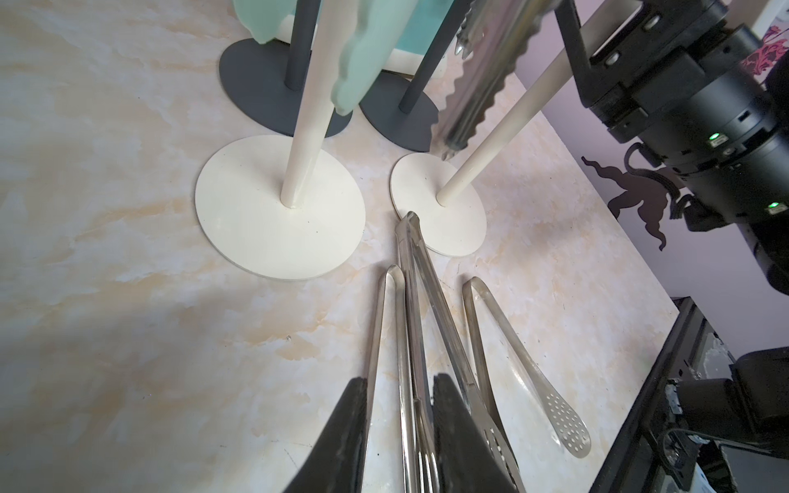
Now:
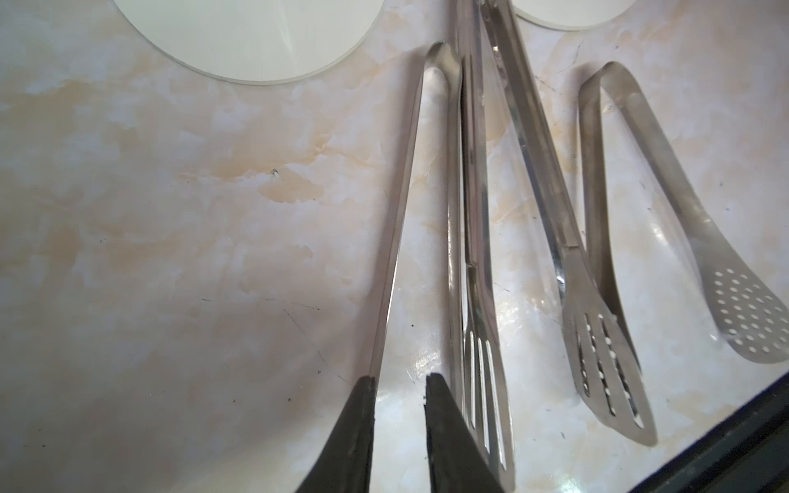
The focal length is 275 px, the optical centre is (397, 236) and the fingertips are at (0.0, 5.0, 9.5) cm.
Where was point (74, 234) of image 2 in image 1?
[121, 393]
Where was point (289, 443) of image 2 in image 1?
out of view
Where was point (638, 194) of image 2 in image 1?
[500, 348]
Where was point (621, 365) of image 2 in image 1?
[508, 465]
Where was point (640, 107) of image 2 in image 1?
[491, 299]
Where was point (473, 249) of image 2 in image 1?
[417, 389]
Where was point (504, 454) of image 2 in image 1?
out of view
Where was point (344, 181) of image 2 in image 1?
[334, 343]
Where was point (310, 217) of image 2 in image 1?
[309, 371]
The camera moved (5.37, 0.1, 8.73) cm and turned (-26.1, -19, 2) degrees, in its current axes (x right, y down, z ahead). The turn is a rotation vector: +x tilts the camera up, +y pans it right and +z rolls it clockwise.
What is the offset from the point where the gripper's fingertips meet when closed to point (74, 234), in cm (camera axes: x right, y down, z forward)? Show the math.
Match in image 1: (121, 393)
Lens distortion: small
Corrected for the turn = (121, 393) rotated by (26.1, 19, -2) degrees = (284, 243)
Shift in x = 284 - 74 = 210 px
Pixels from centre = 284 - 397 = -113 px
Depth = (focal length * move right - pixels from centre * move ahead) / shift = (275 * 5.37 - (-113) * 8.73) / 210 = (1476.75 - (-986.49)) / 210 = 2463.24 / 210 = 11.7 cm
Right of the camera = (x - centre x) * depth / focal length = (74 - 397) * 11.7 / 275 = -13.7 cm
Down from the camera = (y - centre y) * depth / focal length = (234 - 236) * 11.7 / 275 = -0.1 cm
Offset = (right, down, depth) - fingertips = (-13.7, -0.1, 11.7) - (0.0, 5.0, 9.5) = (-13.7, -5.1, 2.2) cm
Is that point where the fingertips would close? no
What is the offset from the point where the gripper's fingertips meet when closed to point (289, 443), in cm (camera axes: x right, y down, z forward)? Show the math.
Match in image 1: out of view, so can't triangulate
Estimated depth ~ 13.0 cm
Right of the camera ~ -5.1 cm
Down from the camera ~ 9.2 cm
Offset = (right, down, depth) - fingertips = (-5.1, 9.2, 13.0) - (0.0, 5.0, 9.5) = (-5.1, 4.2, 3.5) cm
Is that point where the fingertips would close? no
